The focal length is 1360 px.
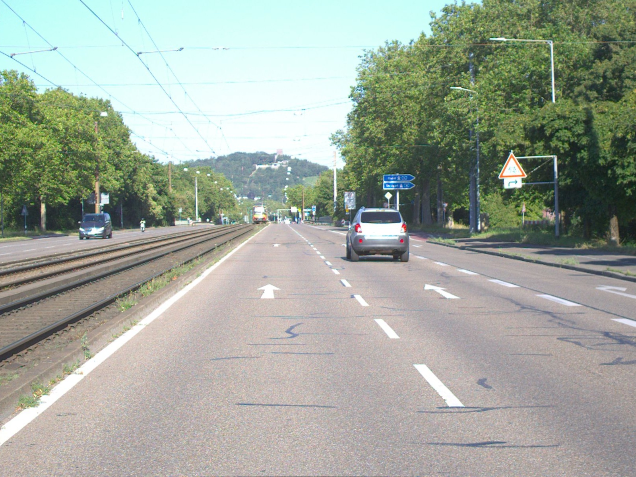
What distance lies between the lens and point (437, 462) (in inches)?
333

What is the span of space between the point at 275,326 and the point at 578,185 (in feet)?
134

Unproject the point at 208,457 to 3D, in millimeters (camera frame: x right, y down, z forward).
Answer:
(-684, 1364, 8534)

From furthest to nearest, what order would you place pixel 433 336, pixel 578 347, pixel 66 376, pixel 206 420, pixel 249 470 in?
pixel 433 336, pixel 578 347, pixel 66 376, pixel 206 420, pixel 249 470

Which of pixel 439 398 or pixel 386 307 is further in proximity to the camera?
pixel 386 307

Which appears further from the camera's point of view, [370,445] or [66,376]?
[66,376]

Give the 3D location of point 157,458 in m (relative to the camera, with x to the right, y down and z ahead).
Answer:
(-1.00, 1.37, 8.50)

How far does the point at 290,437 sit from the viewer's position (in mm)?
9302

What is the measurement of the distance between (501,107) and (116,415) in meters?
64.5

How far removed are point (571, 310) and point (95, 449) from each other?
13773 millimetres

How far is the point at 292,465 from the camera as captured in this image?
825cm

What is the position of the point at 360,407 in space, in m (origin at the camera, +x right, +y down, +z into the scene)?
(0.34, 1.34, 10.84)

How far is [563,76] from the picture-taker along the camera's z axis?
231 feet

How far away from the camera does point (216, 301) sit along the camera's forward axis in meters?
23.4

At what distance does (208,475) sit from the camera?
7886 mm

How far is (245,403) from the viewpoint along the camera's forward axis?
35.8 feet

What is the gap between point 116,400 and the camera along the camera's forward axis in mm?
11135

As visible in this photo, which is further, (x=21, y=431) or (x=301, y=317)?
(x=301, y=317)

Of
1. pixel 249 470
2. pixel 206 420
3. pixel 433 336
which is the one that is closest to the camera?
pixel 249 470

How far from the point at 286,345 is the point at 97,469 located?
7.62 meters

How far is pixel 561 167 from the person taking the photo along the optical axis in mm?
59436

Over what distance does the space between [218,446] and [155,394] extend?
2561 mm

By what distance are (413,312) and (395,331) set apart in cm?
353
